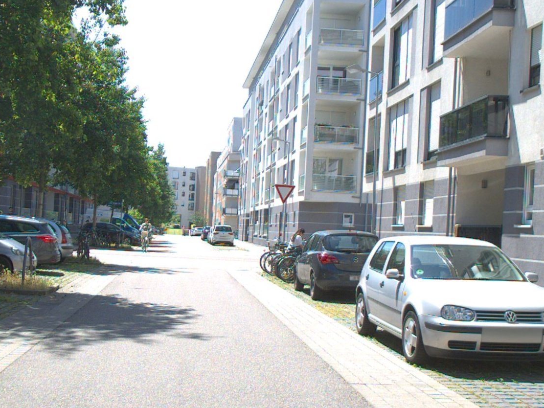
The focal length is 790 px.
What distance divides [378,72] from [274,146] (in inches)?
1396

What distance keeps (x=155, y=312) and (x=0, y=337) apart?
3826 millimetres

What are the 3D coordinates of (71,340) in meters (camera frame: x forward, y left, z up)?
(9.88, 2.56, -1.67)

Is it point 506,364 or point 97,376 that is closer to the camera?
point 97,376

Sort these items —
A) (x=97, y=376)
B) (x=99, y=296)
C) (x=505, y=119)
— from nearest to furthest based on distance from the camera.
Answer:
(x=97, y=376) < (x=99, y=296) < (x=505, y=119)

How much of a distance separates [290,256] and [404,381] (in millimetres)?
14389

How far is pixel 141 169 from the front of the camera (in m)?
50.5

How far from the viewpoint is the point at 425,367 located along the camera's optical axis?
8875 mm

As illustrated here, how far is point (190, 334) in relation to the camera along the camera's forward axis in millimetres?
10984

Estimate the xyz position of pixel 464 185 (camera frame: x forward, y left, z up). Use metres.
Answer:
(22.08, -5.23, 0.48)

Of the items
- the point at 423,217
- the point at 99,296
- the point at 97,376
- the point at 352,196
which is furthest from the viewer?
the point at 352,196

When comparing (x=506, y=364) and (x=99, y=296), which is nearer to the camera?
(x=506, y=364)

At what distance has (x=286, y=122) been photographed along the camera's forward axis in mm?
57893

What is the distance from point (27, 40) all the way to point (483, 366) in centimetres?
1208

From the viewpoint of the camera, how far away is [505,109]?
21704 mm

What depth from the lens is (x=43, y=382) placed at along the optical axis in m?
7.23

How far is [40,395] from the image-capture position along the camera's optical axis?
6.68 metres

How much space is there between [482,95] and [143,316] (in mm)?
13002

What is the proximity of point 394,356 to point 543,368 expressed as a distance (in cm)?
164

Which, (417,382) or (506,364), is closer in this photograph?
(417,382)

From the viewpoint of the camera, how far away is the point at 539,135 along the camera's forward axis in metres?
17.3

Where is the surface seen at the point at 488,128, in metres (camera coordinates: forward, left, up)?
(18.76, -4.96, 1.64)

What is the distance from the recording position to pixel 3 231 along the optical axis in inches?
791
